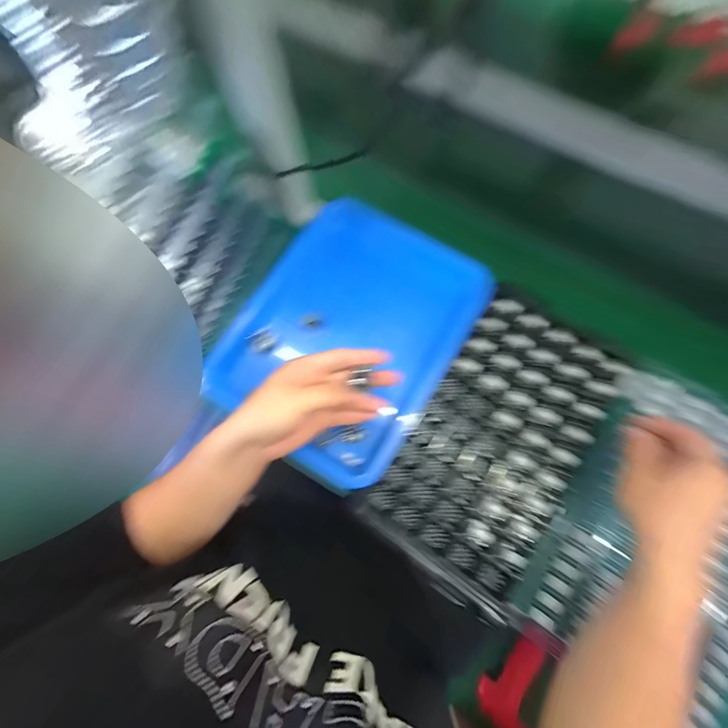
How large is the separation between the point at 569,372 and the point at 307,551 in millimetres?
401

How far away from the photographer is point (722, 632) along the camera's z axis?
0.358 meters

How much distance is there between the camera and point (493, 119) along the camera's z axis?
649 millimetres

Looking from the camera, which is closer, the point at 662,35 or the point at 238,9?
the point at 238,9

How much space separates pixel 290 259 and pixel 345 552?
395 mm

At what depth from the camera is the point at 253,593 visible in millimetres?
280

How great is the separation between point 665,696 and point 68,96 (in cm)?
86.4

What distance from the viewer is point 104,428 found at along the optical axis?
37.4 cm

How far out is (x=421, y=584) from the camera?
0.388 meters

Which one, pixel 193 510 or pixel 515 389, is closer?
pixel 193 510

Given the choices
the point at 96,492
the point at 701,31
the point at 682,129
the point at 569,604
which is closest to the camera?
the point at 569,604

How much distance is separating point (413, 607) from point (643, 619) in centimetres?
21.7

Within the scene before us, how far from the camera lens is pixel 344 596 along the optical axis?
15.96 inches

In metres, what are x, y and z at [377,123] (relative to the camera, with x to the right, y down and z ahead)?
(0.025, -0.446, 0.612)

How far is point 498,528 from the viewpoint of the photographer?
380 millimetres

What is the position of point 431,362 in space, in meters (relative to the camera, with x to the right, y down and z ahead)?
(0.087, -0.002, 0.425)

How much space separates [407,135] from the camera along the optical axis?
63.3cm

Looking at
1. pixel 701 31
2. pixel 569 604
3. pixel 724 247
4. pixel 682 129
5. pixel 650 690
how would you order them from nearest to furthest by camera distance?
pixel 650 690 < pixel 569 604 < pixel 701 31 < pixel 682 129 < pixel 724 247

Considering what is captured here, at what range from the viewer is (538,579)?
1.232 ft

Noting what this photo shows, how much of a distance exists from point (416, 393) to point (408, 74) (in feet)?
1.934

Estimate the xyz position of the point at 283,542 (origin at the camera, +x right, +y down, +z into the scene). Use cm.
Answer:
(-10.1, 22.3, 41.2)

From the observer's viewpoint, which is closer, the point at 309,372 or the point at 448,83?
the point at 309,372

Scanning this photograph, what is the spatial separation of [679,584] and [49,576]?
499 mm
